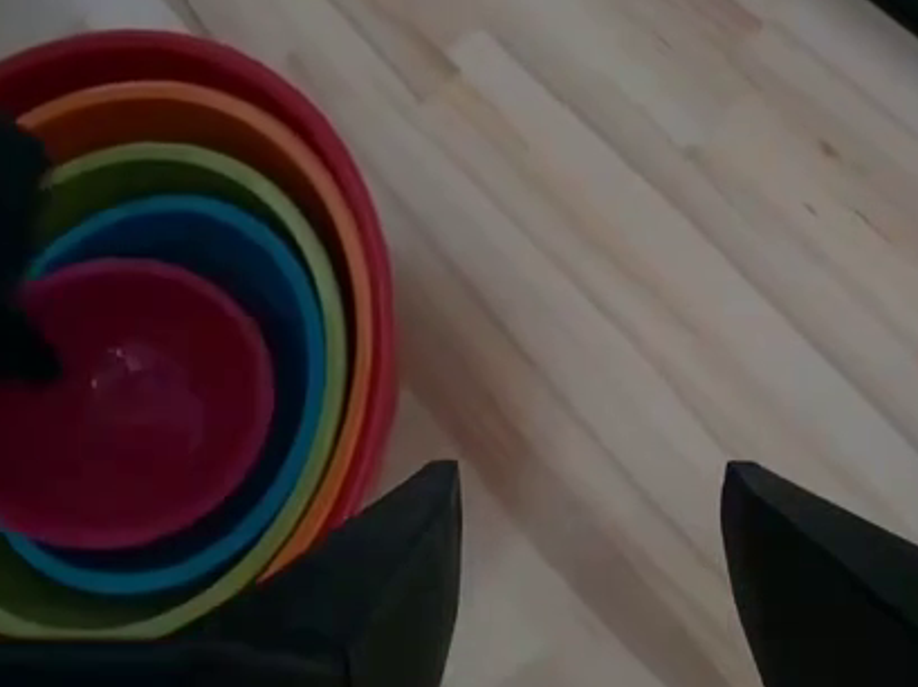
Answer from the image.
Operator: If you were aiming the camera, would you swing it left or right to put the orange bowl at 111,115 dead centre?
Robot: left
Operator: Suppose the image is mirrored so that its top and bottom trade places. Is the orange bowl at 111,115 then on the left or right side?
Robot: left
